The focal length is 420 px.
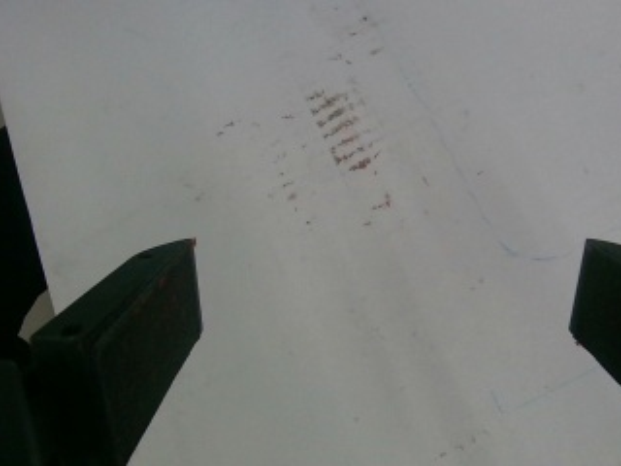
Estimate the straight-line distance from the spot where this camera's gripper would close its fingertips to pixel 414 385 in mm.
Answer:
185

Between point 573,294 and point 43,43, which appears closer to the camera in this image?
point 573,294

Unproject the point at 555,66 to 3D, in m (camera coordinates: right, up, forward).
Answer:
(0.187, 0.126, 0.305)

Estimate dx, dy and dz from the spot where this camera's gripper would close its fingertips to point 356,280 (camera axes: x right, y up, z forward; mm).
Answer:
(13, -26, 175)

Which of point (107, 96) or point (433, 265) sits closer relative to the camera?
point (433, 265)

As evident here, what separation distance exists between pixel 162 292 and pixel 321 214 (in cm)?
22.2

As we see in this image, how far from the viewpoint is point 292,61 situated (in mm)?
332

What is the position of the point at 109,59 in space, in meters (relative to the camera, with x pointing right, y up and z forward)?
(-0.161, 0.141, 0.353)

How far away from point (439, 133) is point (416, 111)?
2.4 centimetres

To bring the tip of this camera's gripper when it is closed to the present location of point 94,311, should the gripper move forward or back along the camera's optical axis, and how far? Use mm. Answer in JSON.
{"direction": "back", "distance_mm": 42}

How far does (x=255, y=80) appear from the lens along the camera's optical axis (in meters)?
0.332

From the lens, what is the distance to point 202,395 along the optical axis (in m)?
0.281

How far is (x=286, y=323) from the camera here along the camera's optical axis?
285mm

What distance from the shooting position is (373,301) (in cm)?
28.1

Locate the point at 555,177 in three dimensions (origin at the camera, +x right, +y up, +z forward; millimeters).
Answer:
(174, 39, 285)

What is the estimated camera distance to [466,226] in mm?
285

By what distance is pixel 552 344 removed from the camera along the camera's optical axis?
0.260 metres

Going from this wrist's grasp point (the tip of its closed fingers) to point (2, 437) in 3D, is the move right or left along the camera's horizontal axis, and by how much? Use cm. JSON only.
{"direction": "left", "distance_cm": 5.3}

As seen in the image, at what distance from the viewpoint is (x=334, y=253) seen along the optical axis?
0.958ft

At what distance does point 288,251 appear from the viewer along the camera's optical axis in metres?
0.297

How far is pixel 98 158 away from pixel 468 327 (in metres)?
0.296

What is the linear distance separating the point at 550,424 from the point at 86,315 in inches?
10.95

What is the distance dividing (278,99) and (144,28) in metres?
0.133

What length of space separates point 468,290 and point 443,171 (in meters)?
0.086

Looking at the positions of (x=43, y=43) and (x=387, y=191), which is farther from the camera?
(x=43, y=43)
